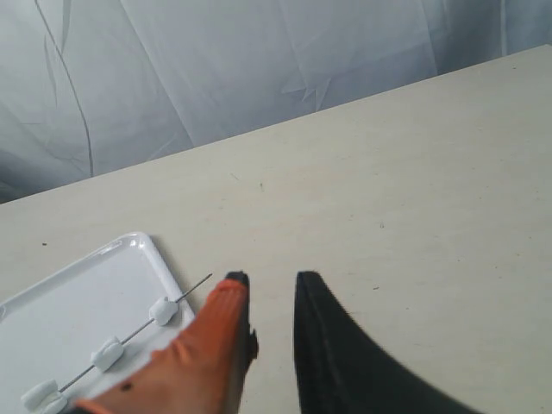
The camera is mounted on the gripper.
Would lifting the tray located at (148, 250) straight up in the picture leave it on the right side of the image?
no
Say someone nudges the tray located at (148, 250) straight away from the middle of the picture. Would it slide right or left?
left
